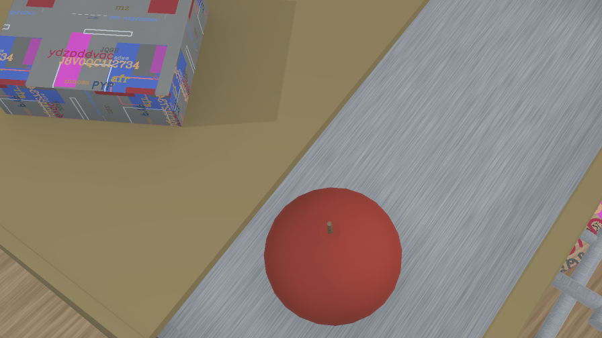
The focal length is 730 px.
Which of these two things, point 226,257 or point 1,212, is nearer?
point 1,212

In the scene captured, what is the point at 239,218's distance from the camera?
0.317 metres

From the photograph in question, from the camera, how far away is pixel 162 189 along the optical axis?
0.327 metres

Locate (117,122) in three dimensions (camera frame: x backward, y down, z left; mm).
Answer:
(-345, -22, 87)

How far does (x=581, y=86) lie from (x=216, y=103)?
0.266m

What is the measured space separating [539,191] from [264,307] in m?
0.184

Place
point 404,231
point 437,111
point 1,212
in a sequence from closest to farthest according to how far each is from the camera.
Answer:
1. point 1,212
2. point 404,231
3. point 437,111

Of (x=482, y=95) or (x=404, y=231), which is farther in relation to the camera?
(x=482, y=95)

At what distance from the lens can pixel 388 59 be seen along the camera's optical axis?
0.506 m

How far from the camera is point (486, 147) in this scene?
46.8 centimetres

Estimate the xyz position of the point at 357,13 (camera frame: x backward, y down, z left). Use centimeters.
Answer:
(-36.5, -7.8, -2.8)

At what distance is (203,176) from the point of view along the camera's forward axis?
1.077 feet

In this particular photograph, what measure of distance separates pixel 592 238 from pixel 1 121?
15.21 inches

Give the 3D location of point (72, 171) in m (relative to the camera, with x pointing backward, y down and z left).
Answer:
(-0.335, 0.001, 0.105)

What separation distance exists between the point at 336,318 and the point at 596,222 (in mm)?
441

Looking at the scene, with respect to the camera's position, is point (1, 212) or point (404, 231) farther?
point (404, 231)

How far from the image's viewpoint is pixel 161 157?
0.335 metres

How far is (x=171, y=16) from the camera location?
337 millimetres

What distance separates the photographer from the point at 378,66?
0.503 meters

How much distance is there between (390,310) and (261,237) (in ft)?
0.297

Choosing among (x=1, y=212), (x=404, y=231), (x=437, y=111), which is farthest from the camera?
(x=437, y=111)

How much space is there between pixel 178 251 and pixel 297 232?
0.271ft

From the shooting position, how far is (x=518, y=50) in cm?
50.1
